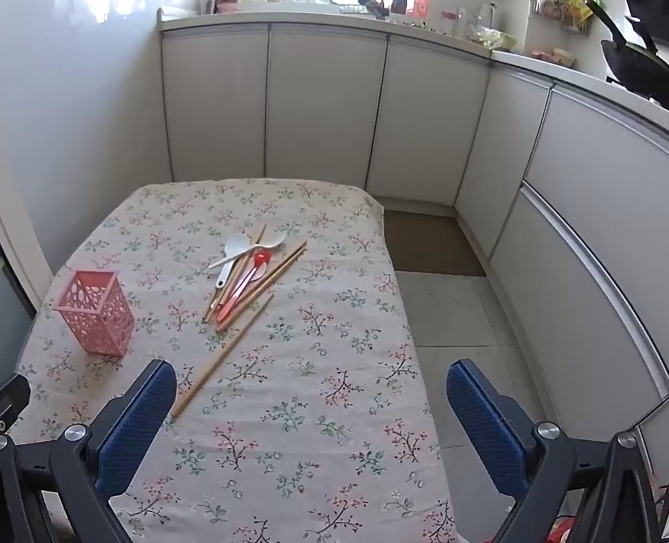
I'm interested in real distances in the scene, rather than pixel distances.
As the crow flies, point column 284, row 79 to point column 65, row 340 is 1.022 m.
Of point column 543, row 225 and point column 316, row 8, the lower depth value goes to point column 543, row 225.
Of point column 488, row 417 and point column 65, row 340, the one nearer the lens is point column 488, row 417.
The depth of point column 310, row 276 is 0.544 m.
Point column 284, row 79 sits 0.977 m from the camera.
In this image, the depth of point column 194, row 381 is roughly 0.368 m.
